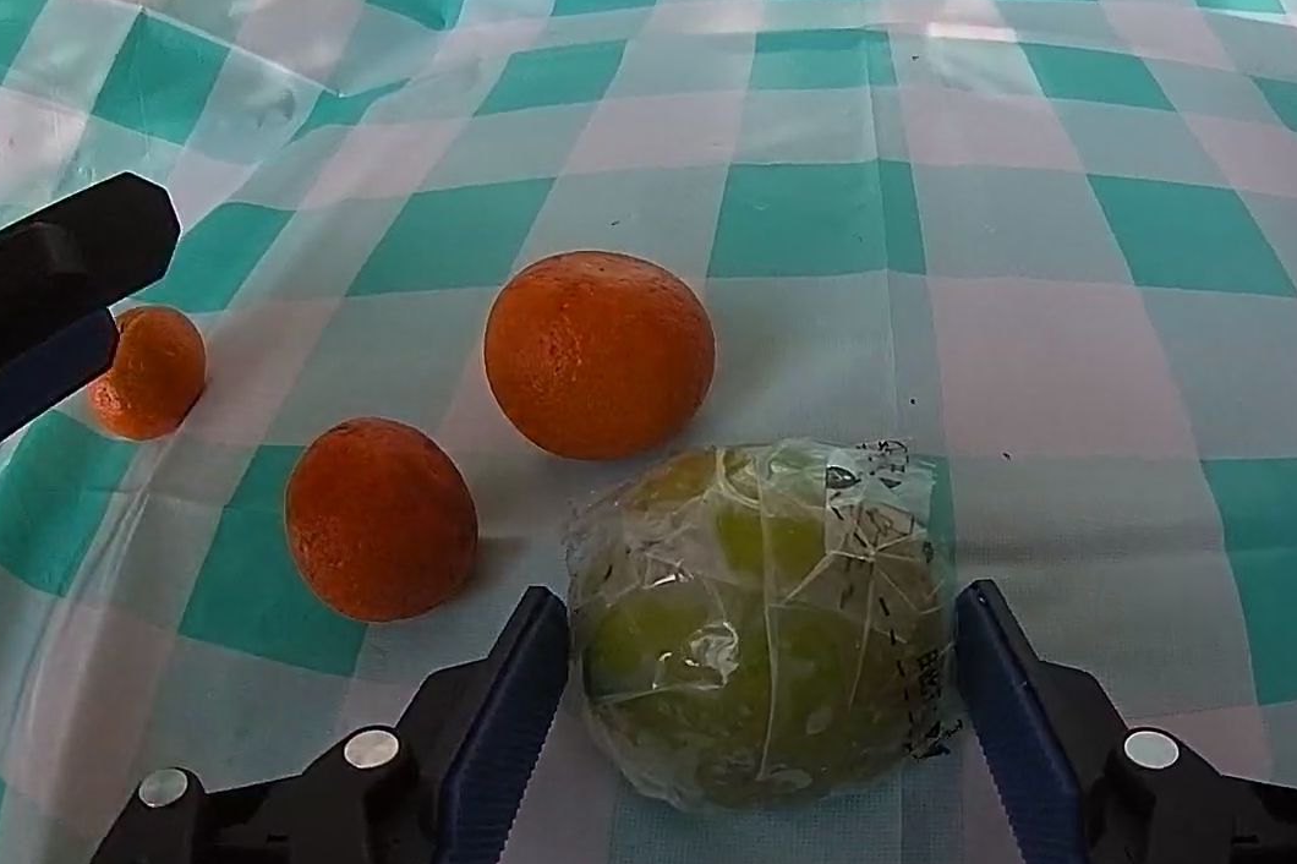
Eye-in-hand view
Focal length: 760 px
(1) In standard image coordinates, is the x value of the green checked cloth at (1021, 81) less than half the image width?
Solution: no
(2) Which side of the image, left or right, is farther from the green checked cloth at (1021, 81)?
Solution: left
